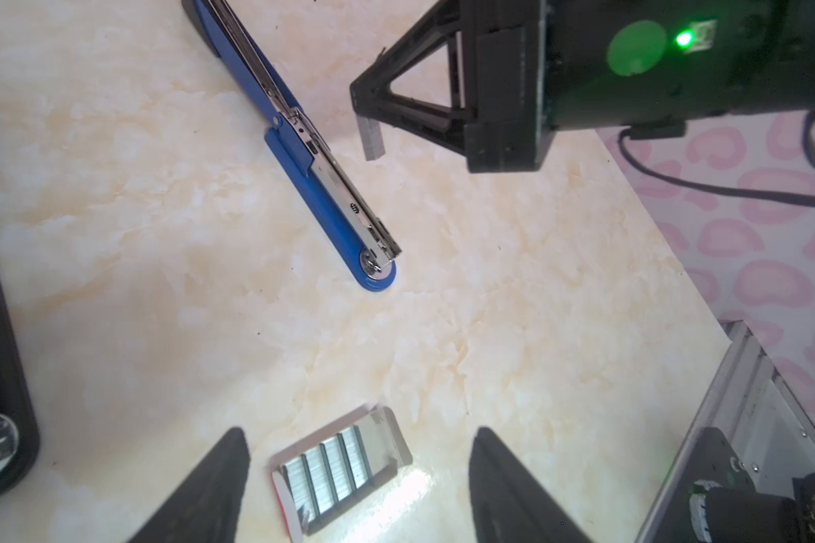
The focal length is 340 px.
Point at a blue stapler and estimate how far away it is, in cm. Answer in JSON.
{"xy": [368, 249], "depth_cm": 26.4}
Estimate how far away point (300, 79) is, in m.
0.319
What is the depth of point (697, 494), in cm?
32.2
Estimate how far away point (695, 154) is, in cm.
49.1
